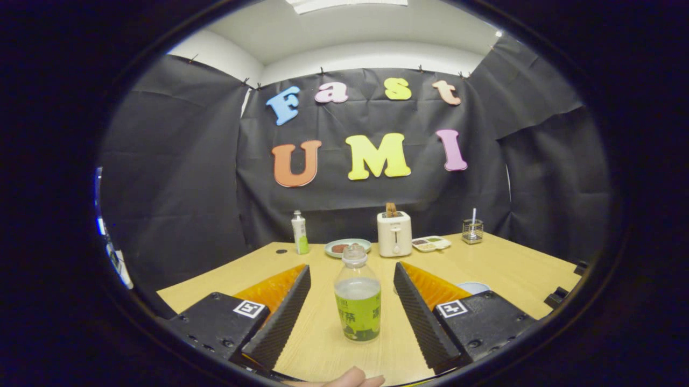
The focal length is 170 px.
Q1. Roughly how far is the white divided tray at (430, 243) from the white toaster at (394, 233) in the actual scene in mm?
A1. 202 mm

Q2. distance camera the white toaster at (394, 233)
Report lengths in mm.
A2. 571 mm

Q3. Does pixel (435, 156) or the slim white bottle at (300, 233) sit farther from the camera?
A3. pixel (435, 156)

